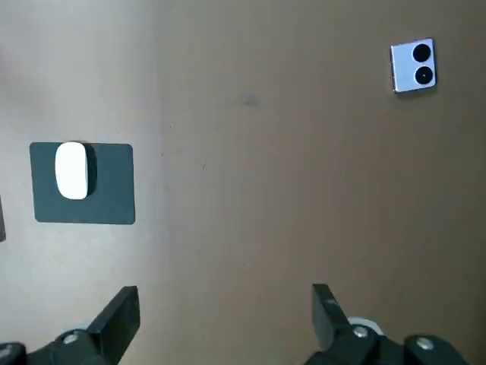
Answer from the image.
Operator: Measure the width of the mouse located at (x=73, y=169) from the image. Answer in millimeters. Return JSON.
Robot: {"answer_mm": 65}
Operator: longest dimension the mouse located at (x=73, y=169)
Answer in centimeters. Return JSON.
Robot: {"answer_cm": 11.4}
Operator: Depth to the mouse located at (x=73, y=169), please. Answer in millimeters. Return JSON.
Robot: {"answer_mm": 572}
